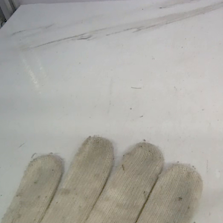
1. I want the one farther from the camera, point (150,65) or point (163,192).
point (150,65)
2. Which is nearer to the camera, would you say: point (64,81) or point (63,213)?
point (63,213)
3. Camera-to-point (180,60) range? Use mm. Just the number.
286
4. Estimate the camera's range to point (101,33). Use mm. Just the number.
355
